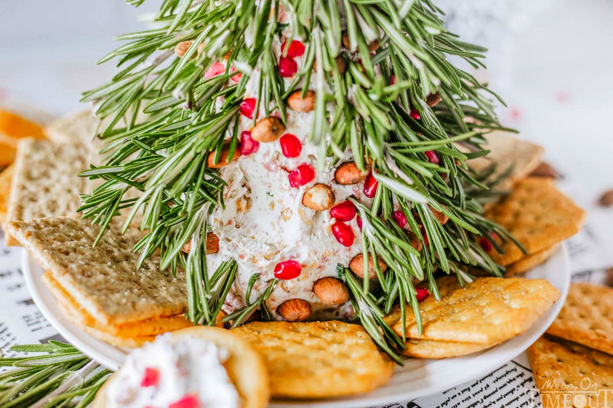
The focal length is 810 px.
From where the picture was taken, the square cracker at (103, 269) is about 280mm away.
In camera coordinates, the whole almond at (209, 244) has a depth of 280mm.
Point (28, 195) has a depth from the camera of 349mm.
